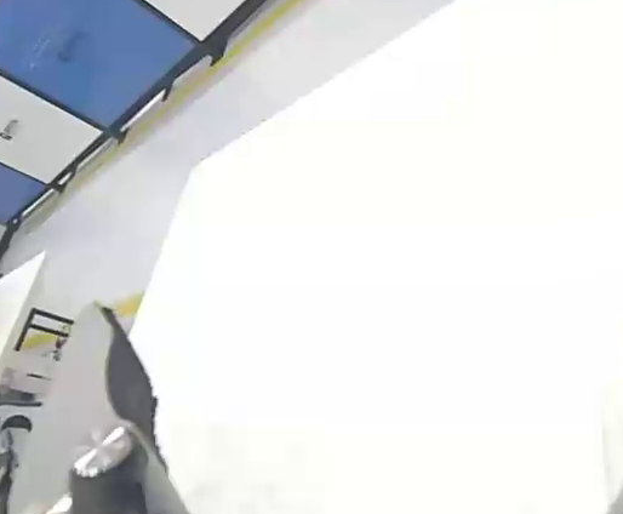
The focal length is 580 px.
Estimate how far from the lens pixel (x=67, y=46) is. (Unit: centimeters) 363.3 centimeters.
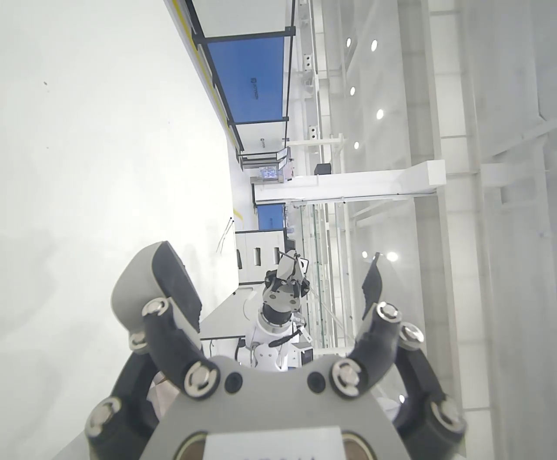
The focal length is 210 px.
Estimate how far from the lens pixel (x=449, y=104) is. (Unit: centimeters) 251.7 centimeters.
